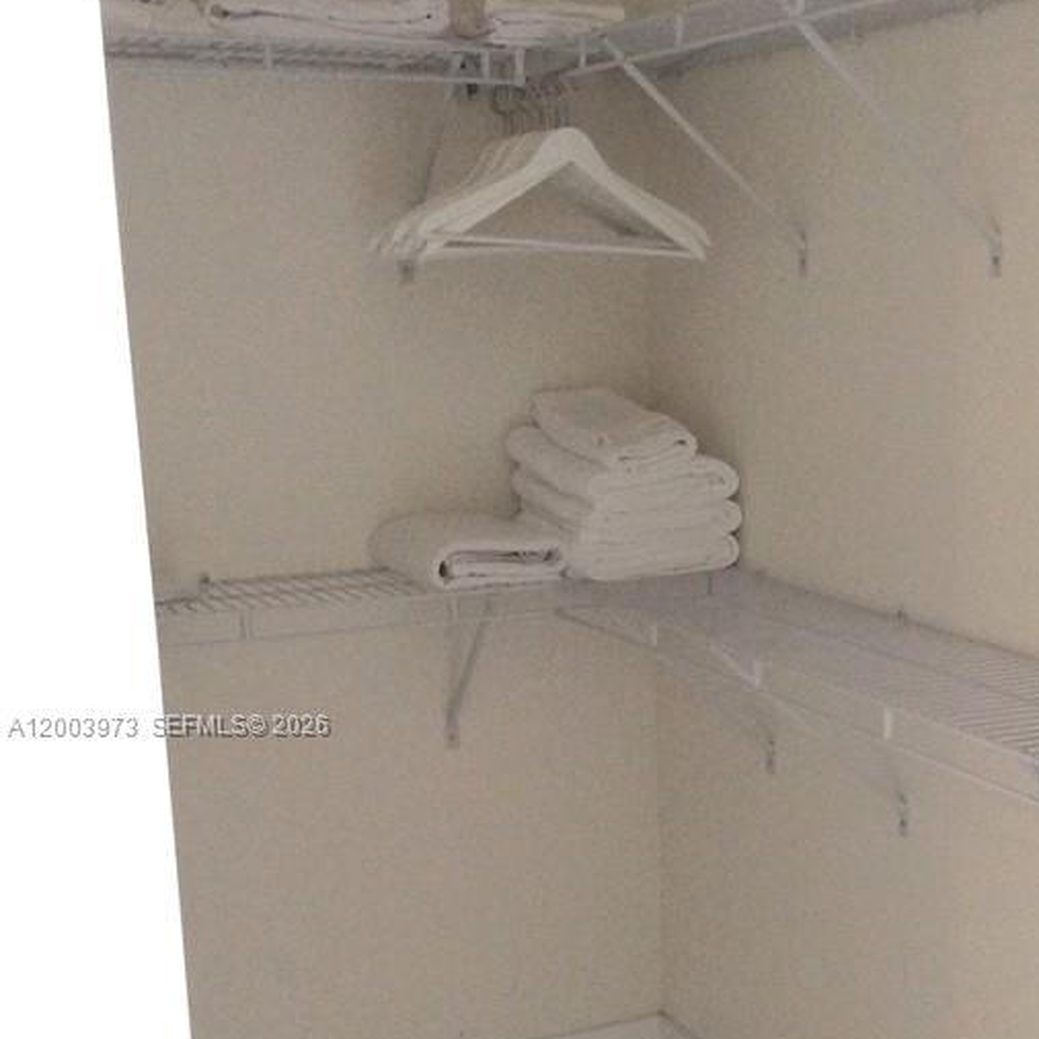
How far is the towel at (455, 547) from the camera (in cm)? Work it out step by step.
Edges: (369, 552), (564, 552)
Actual size: about 31.0 cm
Size in the image = 564 - 369 = 195 px
Focal length: about 1940 px
Depth = focal length * actual size / size in the image = 1940 * 31.0 / 195 = 308.4 cm
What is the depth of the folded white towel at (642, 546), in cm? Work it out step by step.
Edges: (519, 517), (741, 521)
Actual size: about 36.2 cm
Size in the image = sqrt((741 - 519)^2 + (521 - 517)^2) = 222 px
Depth = focal length * actual size / size in the image = 1940 * 36.2 / 222 = 316.3 cm
